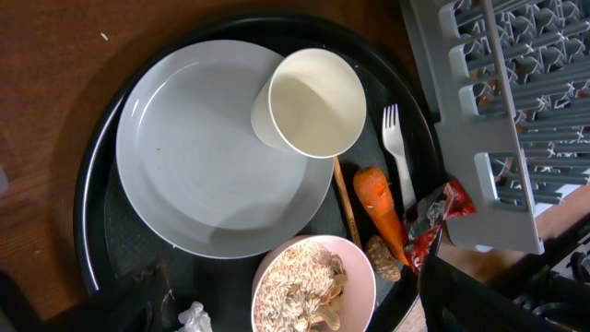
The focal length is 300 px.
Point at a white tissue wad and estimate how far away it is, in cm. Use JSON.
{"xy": [194, 317], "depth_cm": 25.0}
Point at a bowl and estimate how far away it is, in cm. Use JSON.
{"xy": [355, 314], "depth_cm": 28.8}
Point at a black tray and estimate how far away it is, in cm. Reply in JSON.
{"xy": [120, 245], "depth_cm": 24.3}
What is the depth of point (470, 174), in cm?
32.3
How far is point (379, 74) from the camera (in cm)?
32.2
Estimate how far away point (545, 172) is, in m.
0.409
